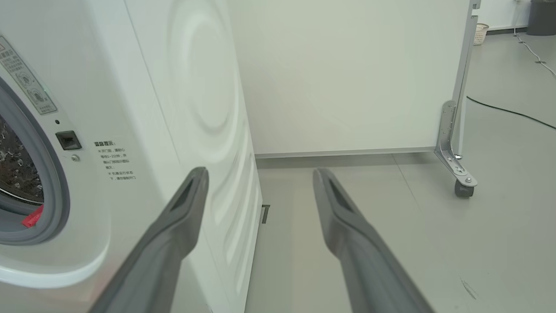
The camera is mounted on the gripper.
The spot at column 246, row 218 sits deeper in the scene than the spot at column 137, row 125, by 40.0 cm.
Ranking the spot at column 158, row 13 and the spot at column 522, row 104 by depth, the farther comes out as the spot at column 522, row 104.
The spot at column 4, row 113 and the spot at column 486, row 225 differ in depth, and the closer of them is the spot at column 4, row 113.
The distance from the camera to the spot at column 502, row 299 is 56.8 cm.
